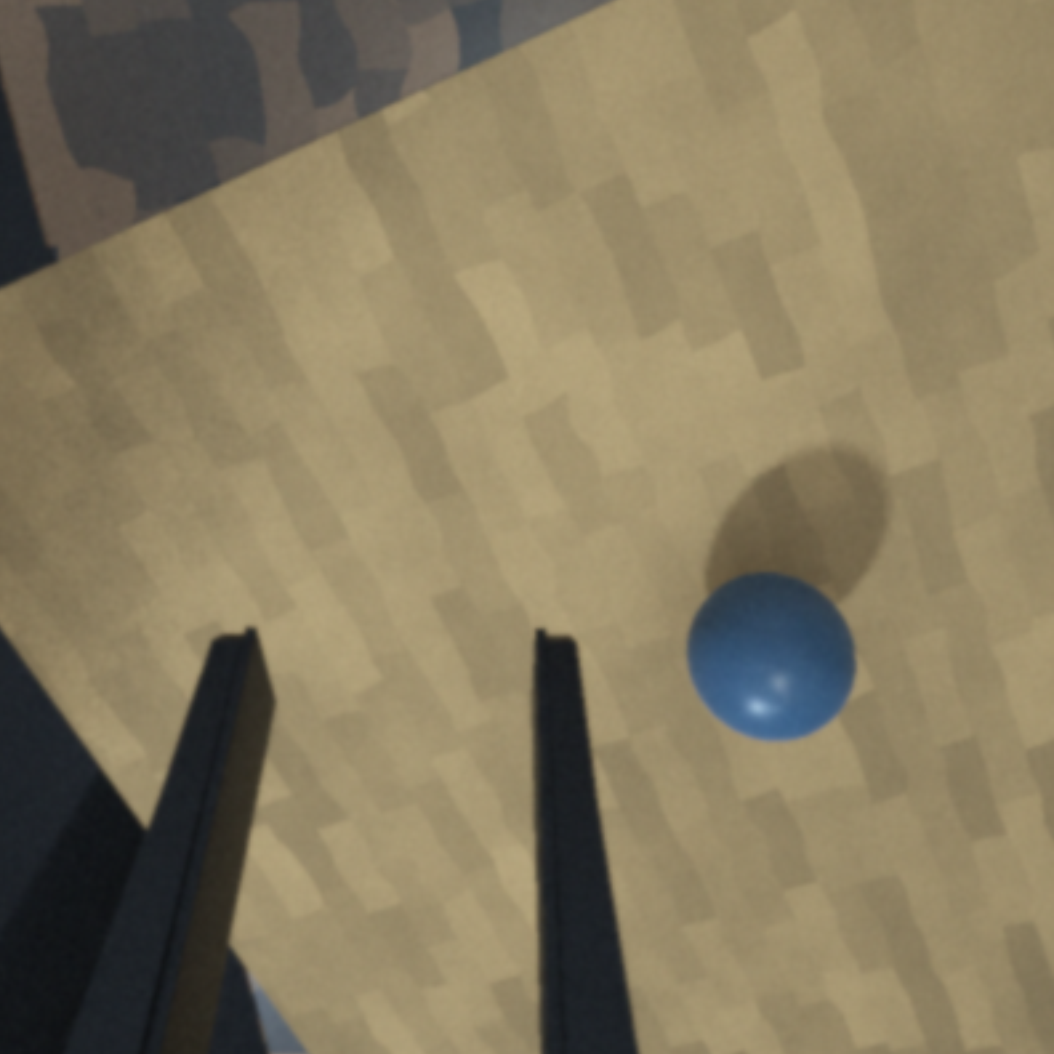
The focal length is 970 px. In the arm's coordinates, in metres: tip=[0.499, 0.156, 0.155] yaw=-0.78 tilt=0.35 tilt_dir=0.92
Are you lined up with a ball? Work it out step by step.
Ball: at (770, 656)
Spot straight below the gripper: (480, 319)
Offset right in the image ~ 0.068 m
Offset up in the image ~ -0.067 m
Image right, in the arm's axes = (cos(yaw), sin(yaw)) = (cos(-0.78), sin(-0.78)) = (0.711, -0.703)
Image up, in the arm's axes = (-sin(yaw), cos(yaw)) = (0.703, 0.711)
Move = offset right * image right + offset up * image up = 0.068 * (0.711, -0.703) + (-0.067) * (0.703, 0.711) = (0.001, -0.095) m
Goal = tip + move = (0.499, 0.156) + (0.001, -0.095) = (0.500, 0.061) m
Length of the move = sqrt(0.001**2 + (-0.095)**2) = 0.095 m
Lined up (within 0.02 m)? 0.095 >= 0.02, so no
